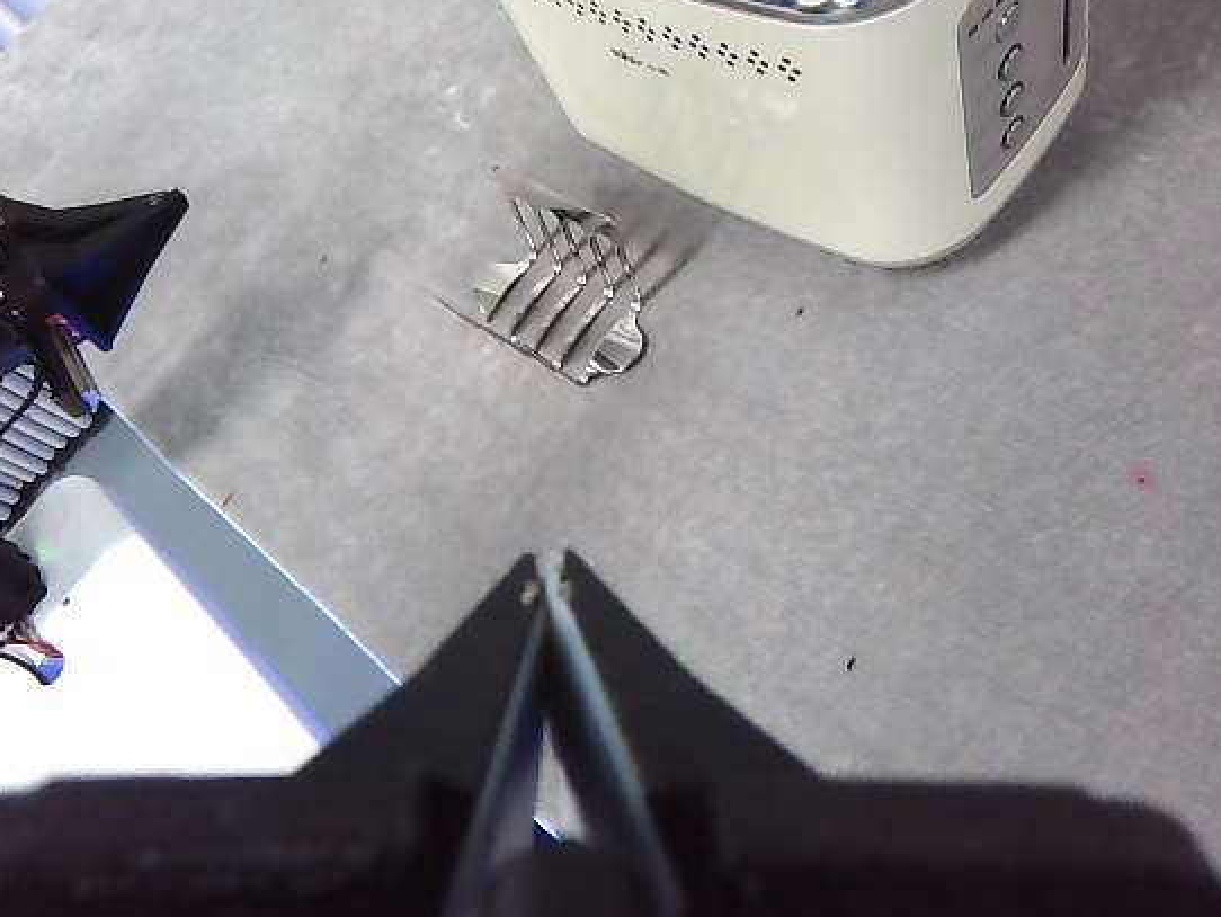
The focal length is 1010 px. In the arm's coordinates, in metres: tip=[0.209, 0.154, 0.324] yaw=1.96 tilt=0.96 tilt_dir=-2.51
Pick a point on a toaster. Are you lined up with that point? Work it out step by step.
Toaster: pixel (850, 64)
Where the gripper would land if it went straight down: (828, 884)
Error right in the picture: about 0.056 m
Error up in the picture: about 0.234 m
Picture right, in the arm's axes = (cos(yaw), sin(yaw)) = (cos(1.96), sin(1.96)) = (-0.379, 0.925)
Picture up, in the arm's axes = (-sin(yaw), cos(yaw)) = (-0.925, -0.379)
Move = error right * picture right + error up * picture up = 0.056 * (-0.379, 0.925) + 0.234 * (-0.925, -0.379) = (-0.238, -0.037) m
Target = tip + move = (0.209, 0.154) + (-0.238, -0.037) = (-0.029, 0.117) m
Distance to move = sqrt((-0.238)^2 + (-0.037)^2) = 0.241 m
Lined up (within 0.02 m)? 0.241 >= 0.02, so no
